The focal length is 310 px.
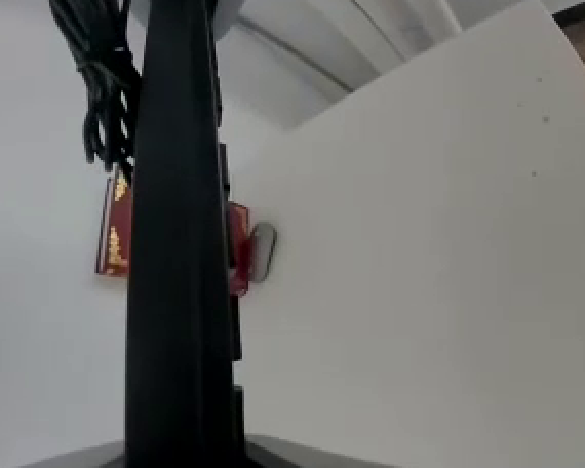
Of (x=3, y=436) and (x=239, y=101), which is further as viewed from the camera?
(x=239, y=101)

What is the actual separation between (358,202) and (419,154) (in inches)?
3.89

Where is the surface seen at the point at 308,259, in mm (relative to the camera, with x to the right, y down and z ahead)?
(25, 38, 474)

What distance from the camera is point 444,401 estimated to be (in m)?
0.311

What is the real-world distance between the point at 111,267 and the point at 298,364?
0.318 meters

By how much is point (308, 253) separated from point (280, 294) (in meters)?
0.081

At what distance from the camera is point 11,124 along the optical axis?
0.342m

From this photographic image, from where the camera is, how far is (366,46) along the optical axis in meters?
0.861

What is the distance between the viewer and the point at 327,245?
0.460 meters

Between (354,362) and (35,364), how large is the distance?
436 mm

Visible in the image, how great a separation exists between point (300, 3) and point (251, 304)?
2.576ft

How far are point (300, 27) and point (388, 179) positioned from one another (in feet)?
2.285

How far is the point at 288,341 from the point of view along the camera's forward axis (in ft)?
1.512

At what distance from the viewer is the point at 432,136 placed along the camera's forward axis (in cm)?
39.0

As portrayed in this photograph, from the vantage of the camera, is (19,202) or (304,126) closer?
(19,202)

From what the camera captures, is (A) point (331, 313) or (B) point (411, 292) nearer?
(B) point (411, 292)

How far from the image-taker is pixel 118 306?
1.385ft

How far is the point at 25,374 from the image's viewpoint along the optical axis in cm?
28.5

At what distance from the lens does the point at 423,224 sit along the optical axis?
0.378 m

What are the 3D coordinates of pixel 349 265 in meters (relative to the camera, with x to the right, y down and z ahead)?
(0.077, 0.041, 0.430)

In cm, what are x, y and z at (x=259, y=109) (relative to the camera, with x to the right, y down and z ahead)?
(-7.6, -33.6, 83.0)

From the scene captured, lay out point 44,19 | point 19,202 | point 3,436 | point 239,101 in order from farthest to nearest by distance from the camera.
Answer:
1. point 239,101
2. point 44,19
3. point 19,202
4. point 3,436

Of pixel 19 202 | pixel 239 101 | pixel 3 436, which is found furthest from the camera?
pixel 239 101
